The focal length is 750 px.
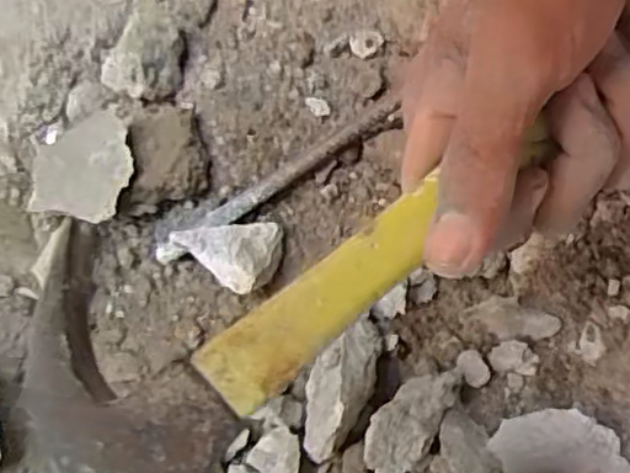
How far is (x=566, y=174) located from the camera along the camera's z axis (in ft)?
0.73

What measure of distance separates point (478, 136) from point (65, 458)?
13.5 cm

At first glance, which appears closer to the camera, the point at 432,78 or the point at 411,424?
the point at 432,78

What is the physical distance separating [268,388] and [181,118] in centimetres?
19.9

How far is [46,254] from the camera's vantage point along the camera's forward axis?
0.39 metres

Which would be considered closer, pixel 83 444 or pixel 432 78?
pixel 83 444

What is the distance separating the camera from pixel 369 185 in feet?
1.22

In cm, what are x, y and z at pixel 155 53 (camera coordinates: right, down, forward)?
(-7.1, -8.6, 38.9)

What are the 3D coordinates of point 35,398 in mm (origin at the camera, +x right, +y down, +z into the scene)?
(-67, 41, 206)

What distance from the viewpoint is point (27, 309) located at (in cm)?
39.4

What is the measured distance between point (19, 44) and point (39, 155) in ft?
0.20

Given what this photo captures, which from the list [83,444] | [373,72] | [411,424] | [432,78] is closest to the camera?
[83,444]

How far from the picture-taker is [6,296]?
39.4cm

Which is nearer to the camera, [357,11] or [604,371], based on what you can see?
[604,371]

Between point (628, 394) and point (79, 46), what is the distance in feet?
1.04

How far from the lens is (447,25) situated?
22.4 cm

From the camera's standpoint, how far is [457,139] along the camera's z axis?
0.698 ft

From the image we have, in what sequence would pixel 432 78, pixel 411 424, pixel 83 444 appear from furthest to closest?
1. pixel 411 424
2. pixel 432 78
3. pixel 83 444

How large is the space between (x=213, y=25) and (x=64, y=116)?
85mm

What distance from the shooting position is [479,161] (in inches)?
8.07

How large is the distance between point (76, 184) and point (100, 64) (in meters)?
0.07

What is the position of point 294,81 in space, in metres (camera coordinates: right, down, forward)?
(-0.007, -0.077, 0.392)

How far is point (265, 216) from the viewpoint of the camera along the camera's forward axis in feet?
1.24
